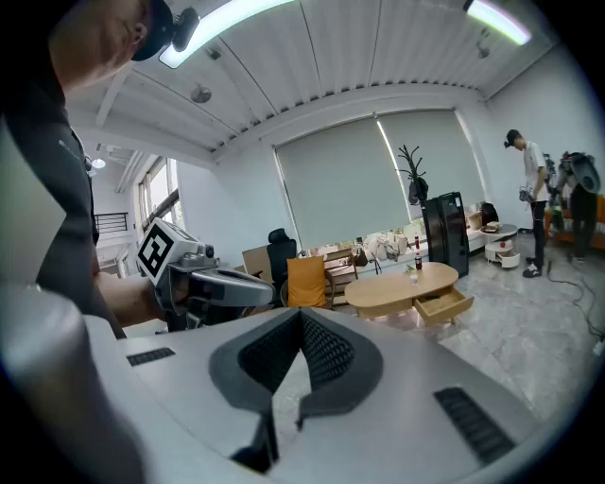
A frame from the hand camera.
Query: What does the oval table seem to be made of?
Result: Light-coloured wood
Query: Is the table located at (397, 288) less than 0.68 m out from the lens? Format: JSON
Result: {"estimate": false}
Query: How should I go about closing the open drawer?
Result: Push gently on the middle of its front so it slides in straight, keeping fingers clear of the edges.
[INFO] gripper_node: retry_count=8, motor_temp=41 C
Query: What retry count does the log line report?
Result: 8 retries
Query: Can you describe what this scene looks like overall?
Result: A wide fisheye view shows a bright room with white walls, a shiny grey floor and large windows covered by blinds. Furniture and assorted items stand around the room, and a few people are present. A gripper's dark textured jaws fill the lower foreground.
